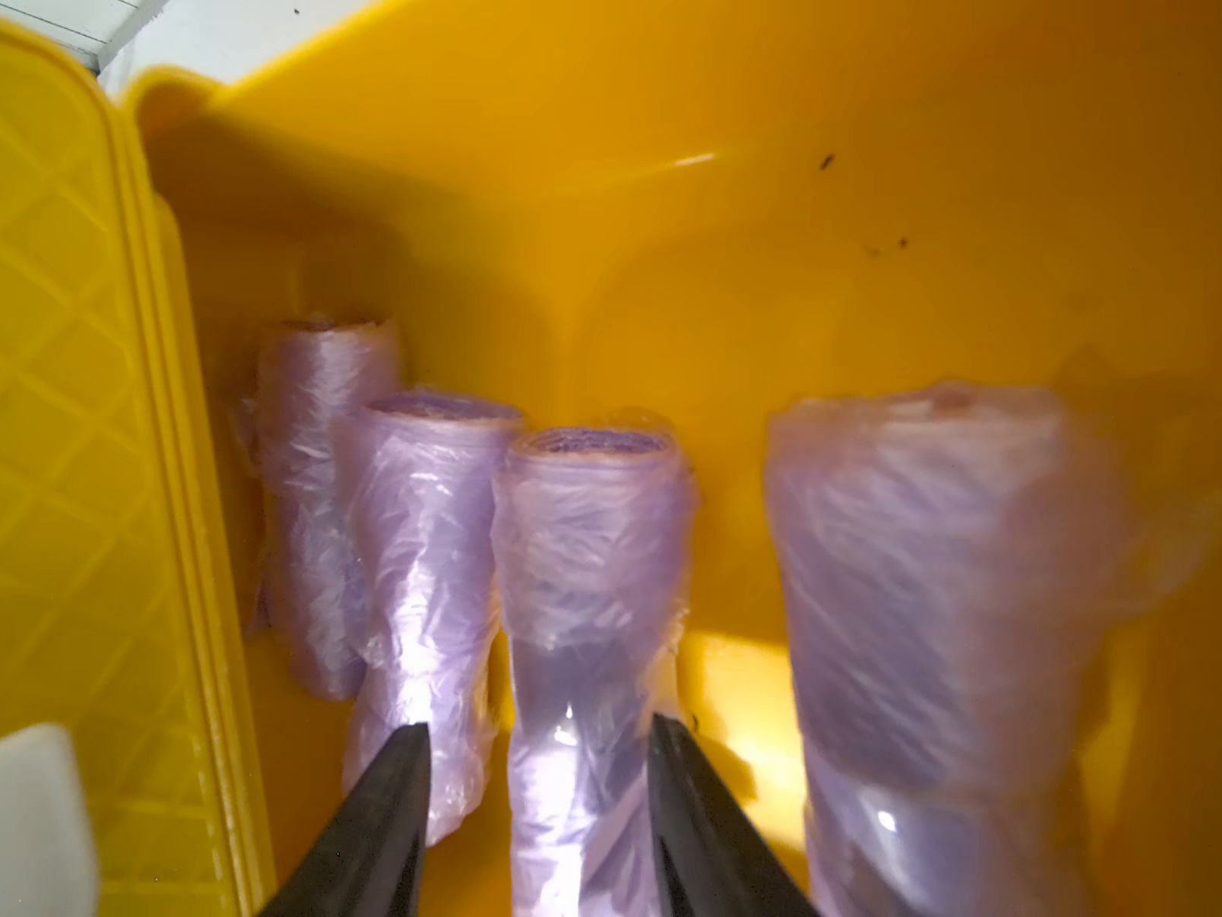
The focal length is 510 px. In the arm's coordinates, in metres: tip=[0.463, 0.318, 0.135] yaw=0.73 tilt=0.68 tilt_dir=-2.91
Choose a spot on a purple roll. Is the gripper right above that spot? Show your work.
Purple roll: at (328, 367)
Going straight down, the gripper lands at: (540, 751)
Offset right in the picture ≈ -0.060 m
Offset up in the picture ≈ 0.065 m
Picture right, in the arm's axes = (cos(yaw), sin(yaw)) = (cos(0.73), sin(0.73)) = (0.745, 0.667)
Picture up, in the arm's axes = (-sin(yaw), cos(yaw)) = (-0.667, 0.745)
Move = offset right * picture right + offset up * picture up = -0.060 * (0.745, 0.667) + 0.065 * (-0.667, 0.745) = (-0.088, 0.008) m
Target = tip + move = (0.463, 0.318) + (-0.088, 0.008) = (0.375, 0.326) m
Length of the move = sqrt((-0.088)^2 + 0.008^2) = 0.088 m
Lined up (within 0.02 m)? 0.088 >= 0.02, so no
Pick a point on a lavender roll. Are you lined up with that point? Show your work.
Lavender roll: at (425, 444)
Going straight down, the gripper lands at: (540, 751)
Offset right in the picture ≈ -0.030 m
Offset up in the picture ≈ 0.051 m
Picture right, in the arm's axes = (cos(yaw), sin(yaw)) = (cos(0.73), sin(0.73)) = (0.745, 0.667)
Picture up, in the arm's axes = (-sin(yaw), cos(yaw)) = (-0.667, 0.745)
Move = offset right * picture right + offset up * picture up = -0.030 * (0.745, 0.667) + 0.051 * (-0.667, 0.745) = (-0.056, 0.018) m
Target = tip + move = (0.463, 0.318) + (-0.056, 0.018) = (0.407, 0.336) m
Length of the move = sqrt((-0.056)^2 + 0.018^2) = 0.059 m
Lined up (within 0.02 m)? 0.059 >= 0.02, so no
